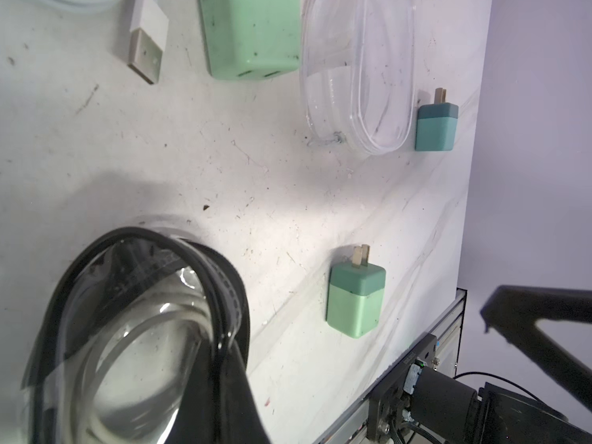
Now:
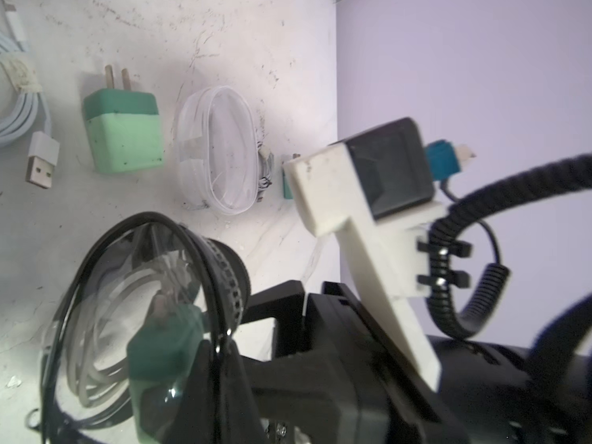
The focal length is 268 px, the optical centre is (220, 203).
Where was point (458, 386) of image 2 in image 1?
out of view
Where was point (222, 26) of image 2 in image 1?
out of view
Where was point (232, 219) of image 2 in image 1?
[357, 168]
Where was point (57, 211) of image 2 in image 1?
[162, 124]
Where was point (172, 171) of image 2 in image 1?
[295, 90]
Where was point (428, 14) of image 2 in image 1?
out of view
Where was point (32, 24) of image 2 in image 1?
out of view
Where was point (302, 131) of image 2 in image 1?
[445, 60]
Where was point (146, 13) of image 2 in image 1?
out of view
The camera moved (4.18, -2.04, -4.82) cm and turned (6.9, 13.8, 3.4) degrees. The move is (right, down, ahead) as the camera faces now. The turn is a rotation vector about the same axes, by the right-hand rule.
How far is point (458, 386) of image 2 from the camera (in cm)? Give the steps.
Same point in image 1: out of view, so can't triangulate
Depth ≈ 10.5 cm
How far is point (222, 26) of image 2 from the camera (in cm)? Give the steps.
Same point in image 1: out of view, so can't triangulate
Depth ≈ 28.2 cm
